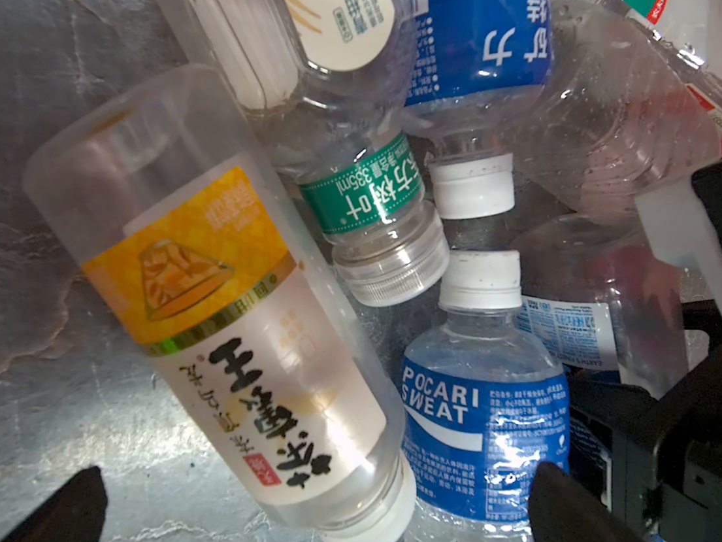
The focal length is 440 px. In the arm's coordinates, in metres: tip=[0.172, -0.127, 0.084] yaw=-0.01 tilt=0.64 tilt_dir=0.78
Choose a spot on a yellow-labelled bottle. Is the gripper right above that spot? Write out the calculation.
Yellow-labelled bottle: pixel (212, 311)
Where the gripper would land: (268, 442)
Error right in the picture ≈ -0.016 m
Error up in the picture ≈ 0.034 m
Picture right, in the arm's axes = (cos(yaw), sin(yaw)) = (cos(-0.01), sin(-0.01)) = (1.000, -0.010)
Picture up, in the arm's axes = (-sin(yaw), cos(yaw)) = (0.010, 1.000)
Move = error right × picture right + error up × picture up = -0.016 × (1.000, -0.010) + 0.034 × (0.010, 1.000) = (-0.016, 0.034) m
Goal = tip + move = (0.172, -0.127) + (-0.016, 0.034) = (0.156, -0.093) m
Distance to move = √((-0.016)² + 0.034²) = 0.038 m
Lined up (within 0.02 m)? 0.038 ≥ 0.02, so no
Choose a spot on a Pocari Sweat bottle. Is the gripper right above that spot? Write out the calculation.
Pocari Sweat bottle: pixel (476, 425)
Where the gripper would land: (268, 442)
Error right in the picture ≈ 0.077 m
Error up in the picture ≈ -0.012 m (as if seen from straight overhead; perspective puts the point's pixel above the landing spot)
Picture right, in the arm's axes = (cos(yaw), sin(yaw)) = (cos(-0.01), sin(-0.01)) = (1.000, -0.010)
Picture up, in the arm's axes = (-sin(yaw), cos(yaw)) = (0.010, 1.000)
Move = error right × picture right + error up × picture up = 0.077 × (1.000, -0.010) + (-0.012) × (0.010, 1.000) = (0.077, -0.013) m
Goal = tip + move = (0.172, -0.127) + (0.077, -0.013) = (0.249, -0.140) m
Distance to move = √(0.077² + (-0.013)²) = 0.078 m
Lined up (within 0.02 m)? 0.078 ≥ 0.02, so no
